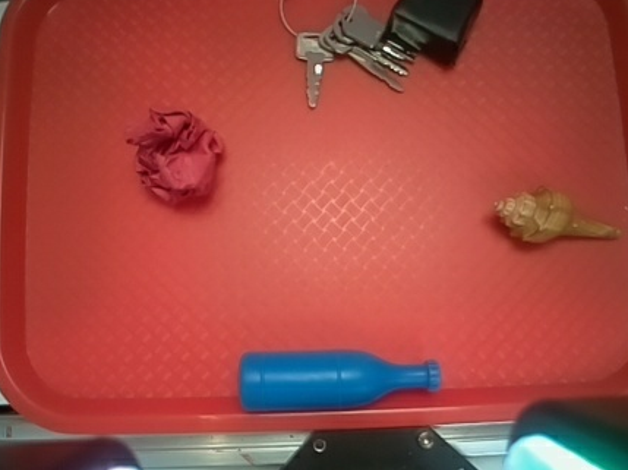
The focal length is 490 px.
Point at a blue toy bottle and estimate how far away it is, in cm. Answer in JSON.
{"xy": [333, 379], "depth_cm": 25.0}
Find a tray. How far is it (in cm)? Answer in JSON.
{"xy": [331, 236], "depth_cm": 29.0}
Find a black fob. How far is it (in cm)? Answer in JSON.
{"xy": [436, 12], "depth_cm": 28.1}
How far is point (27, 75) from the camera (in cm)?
29.1
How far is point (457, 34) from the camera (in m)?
0.280
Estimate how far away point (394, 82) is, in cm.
29.6
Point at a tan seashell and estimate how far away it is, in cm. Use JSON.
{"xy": [552, 215], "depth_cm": 27.8}
